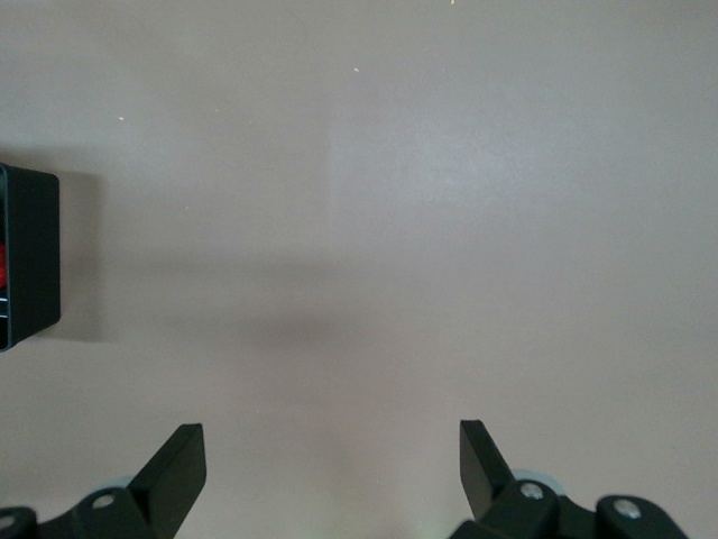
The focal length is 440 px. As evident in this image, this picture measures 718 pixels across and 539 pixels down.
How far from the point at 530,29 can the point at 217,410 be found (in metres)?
0.70

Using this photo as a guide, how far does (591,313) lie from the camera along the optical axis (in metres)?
0.62

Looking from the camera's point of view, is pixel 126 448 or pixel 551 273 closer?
pixel 551 273

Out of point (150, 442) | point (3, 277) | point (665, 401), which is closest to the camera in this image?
point (3, 277)

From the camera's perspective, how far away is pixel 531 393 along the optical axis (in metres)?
0.64

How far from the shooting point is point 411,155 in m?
0.59

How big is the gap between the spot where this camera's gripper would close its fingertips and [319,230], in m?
0.47

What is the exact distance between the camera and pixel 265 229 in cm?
62.0

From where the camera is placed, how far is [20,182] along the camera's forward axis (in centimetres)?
54.1

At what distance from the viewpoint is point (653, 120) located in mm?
572

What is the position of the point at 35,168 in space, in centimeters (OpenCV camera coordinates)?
(-47.1, -14.8, 62.0)

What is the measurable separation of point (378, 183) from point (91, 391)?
0.55 metres

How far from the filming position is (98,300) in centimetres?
64.9

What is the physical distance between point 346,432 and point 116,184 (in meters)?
0.50

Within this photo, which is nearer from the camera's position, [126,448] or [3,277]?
[3,277]

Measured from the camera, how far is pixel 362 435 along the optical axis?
66.2 centimetres

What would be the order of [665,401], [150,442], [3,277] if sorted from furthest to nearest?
[150,442] → [665,401] → [3,277]

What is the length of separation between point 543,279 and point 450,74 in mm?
308

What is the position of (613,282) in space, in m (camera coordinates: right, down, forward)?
(0.354, 0.016, 0.607)

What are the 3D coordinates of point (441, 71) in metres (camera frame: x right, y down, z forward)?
(0.106, -0.266, 0.576)

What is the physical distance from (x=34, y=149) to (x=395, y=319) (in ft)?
1.88

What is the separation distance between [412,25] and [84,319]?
63.6 cm

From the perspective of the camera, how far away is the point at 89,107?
0.60 metres

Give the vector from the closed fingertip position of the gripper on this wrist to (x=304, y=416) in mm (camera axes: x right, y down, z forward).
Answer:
(-77, 161, 498)

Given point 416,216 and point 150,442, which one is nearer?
point 416,216

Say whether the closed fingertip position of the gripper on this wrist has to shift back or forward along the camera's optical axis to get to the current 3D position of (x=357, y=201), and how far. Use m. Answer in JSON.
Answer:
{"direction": "forward", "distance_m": 0.444}

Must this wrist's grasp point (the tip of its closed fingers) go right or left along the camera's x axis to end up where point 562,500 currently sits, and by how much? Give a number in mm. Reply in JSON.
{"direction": "right", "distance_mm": 60}
